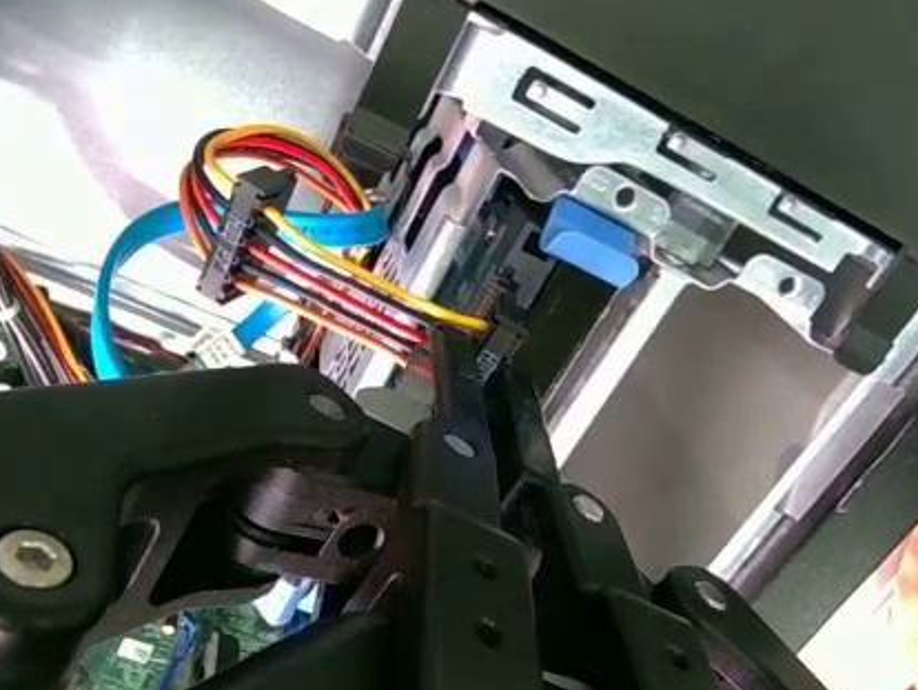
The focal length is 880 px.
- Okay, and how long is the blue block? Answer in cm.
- approx. 2 cm
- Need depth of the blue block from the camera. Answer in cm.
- approx. 15 cm
